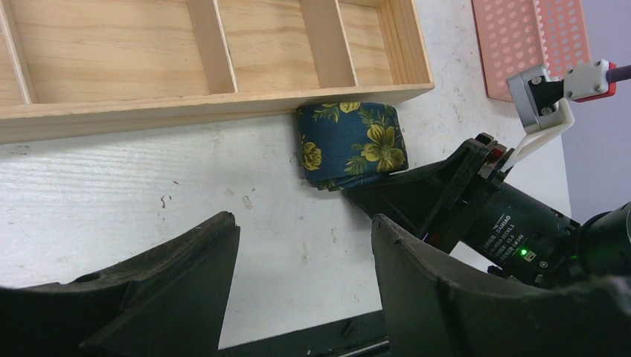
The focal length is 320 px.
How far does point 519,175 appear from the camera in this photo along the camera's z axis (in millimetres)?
524

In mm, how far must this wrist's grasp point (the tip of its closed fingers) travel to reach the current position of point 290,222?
133

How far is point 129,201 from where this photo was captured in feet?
0.702

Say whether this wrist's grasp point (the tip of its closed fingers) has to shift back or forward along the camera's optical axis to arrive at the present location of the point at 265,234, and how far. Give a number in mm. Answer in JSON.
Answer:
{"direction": "forward", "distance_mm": 116}

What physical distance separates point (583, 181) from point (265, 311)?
733 millimetres

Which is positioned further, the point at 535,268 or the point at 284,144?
the point at 284,144

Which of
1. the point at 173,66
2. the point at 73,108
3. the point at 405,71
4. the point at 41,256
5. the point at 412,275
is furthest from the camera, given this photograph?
the point at 405,71

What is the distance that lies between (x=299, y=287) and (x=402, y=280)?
0.647 ft

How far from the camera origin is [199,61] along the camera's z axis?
0.247m

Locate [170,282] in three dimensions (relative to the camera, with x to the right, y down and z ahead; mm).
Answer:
(-37, 26, 82)

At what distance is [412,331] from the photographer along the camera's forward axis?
3.39 inches

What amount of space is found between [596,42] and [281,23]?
726 millimetres

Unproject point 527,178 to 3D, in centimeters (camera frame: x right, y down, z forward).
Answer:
(36.2, -0.8, 54.1)

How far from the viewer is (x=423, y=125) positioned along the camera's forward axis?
1.306 ft

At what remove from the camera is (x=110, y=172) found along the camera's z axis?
0.210m

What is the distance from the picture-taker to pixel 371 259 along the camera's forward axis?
32.7 cm

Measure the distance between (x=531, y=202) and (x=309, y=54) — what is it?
0.225 meters

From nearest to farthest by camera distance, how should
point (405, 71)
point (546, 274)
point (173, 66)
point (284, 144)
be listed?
point (546, 274)
point (173, 66)
point (284, 144)
point (405, 71)

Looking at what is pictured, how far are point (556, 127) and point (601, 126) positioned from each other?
2.042 feet

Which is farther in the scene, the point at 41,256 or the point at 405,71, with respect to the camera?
the point at 405,71

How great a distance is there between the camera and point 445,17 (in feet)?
1.499

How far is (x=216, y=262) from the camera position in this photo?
116mm

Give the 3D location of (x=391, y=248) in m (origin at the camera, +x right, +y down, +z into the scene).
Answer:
(0.027, 0.022, 0.110)

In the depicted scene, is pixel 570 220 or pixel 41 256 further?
pixel 570 220

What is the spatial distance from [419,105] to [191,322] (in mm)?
373

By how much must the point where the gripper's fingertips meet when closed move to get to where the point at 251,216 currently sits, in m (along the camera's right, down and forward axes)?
(-0.045, 0.010, 0.112)

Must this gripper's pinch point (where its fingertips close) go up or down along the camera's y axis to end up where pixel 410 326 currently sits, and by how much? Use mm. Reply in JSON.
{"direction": "down", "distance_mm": 23}
